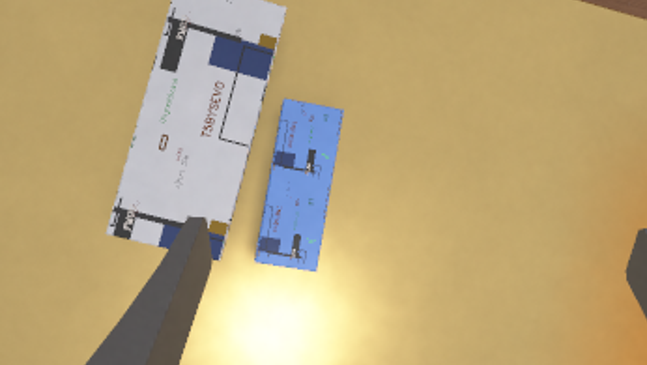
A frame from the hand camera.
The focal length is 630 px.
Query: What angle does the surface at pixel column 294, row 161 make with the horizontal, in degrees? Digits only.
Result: 0
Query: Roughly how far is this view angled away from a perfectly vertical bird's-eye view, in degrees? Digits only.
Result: 7
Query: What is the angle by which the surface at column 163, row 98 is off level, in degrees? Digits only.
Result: 0
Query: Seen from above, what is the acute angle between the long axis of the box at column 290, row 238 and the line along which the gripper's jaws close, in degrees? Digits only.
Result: 82
